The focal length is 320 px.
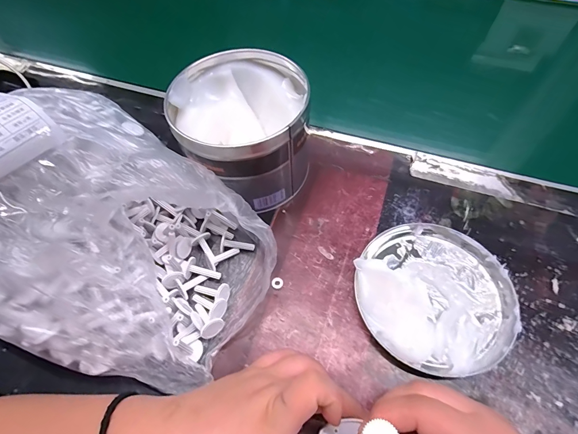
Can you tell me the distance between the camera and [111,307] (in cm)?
26.2

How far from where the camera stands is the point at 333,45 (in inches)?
28.82

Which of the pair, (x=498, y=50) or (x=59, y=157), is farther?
(x=498, y=50)

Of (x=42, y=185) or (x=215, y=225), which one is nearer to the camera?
(x=42, y=185)

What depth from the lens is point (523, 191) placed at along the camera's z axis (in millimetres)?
341

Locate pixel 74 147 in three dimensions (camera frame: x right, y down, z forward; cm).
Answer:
(-16.3, -5.2, 24.0)

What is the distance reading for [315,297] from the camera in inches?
11.47

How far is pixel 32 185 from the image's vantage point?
22.4cm

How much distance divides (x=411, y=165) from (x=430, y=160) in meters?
0.024

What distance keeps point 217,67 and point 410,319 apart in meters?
0.291

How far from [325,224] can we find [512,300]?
171mm

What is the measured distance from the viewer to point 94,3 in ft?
3.542

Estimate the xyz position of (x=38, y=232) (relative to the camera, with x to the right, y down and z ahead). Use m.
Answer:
(-0.180, 0.011, 0.226)

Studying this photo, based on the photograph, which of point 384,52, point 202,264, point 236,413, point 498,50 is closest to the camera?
point 236,413

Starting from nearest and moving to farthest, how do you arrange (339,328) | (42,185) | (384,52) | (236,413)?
(236,413)
(42,185)
(339,328)
(384,52)

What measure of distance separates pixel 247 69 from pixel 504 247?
0.996ft

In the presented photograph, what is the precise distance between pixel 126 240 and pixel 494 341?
317 mm

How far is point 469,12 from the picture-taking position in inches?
25.91

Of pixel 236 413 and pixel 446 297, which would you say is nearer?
pixel 236 413

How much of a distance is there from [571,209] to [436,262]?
0.154m

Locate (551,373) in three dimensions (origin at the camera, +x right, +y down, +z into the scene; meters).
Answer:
(0.202, 0.121, 0.256)

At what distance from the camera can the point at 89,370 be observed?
0.824ft

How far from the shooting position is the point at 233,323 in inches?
10.87
